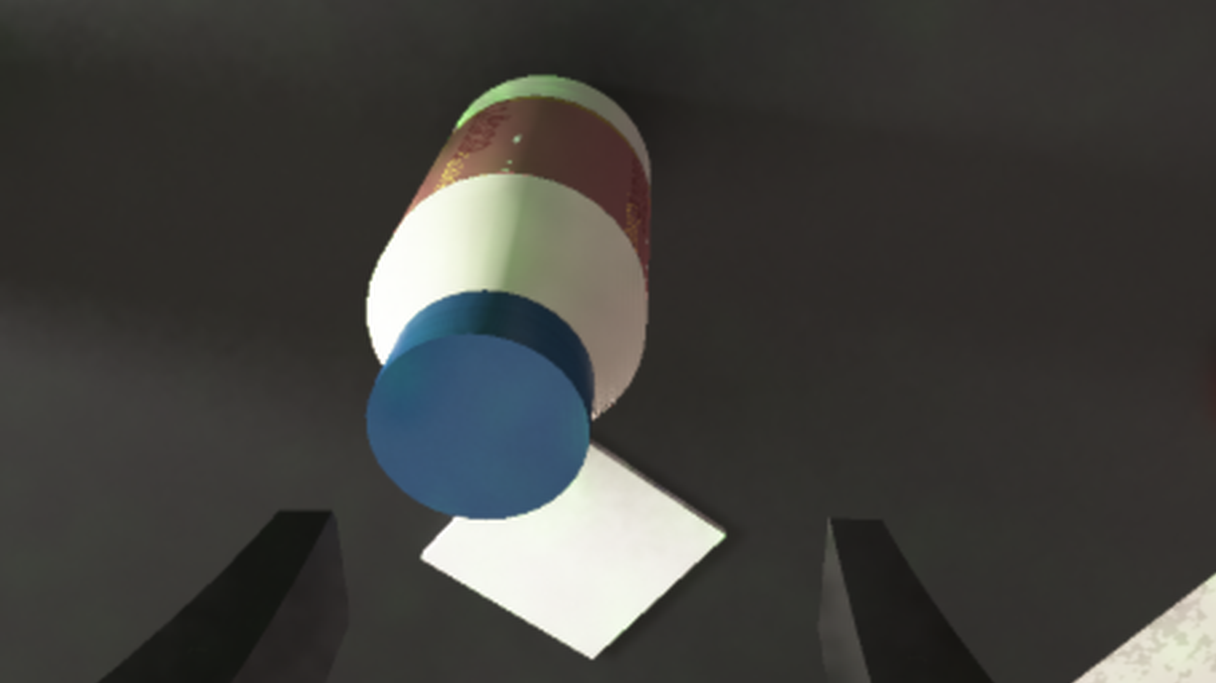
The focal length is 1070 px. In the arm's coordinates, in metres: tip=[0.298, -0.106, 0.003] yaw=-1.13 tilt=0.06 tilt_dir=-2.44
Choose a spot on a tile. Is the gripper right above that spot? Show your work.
Tile: pixel (582, 553)
Where the gripper would land: (601, 396)
Gap right in the image ≈ -0.010 m
Gap up in the image ≈ -0.097 m
Image right, in the arm's axes = (cos(yaw), sin(yaw)) = (cos(-1.13), sin(-1.13)) = (0.427, -0.904)
Image up, in the arm's axes = (-sin(yaw), cos(yaw)) = (0.904, 0.427)
Move = gap right * image right + gap up * image up = -0.010 * (0.427, -0.904) + (-0.097) * (0.904, 0.427) = (-0.092, -0.032) m
New position = tip + move = (0.298, -0.106) + (-0.092, -0.032) = (0.206, -0.138) m
Distance to move = sqrt((-0.092)^2 + (-0.032)^2) = 0.097 m
Lined up (within 0.02 m)? 0.097 >= 0.02, so no
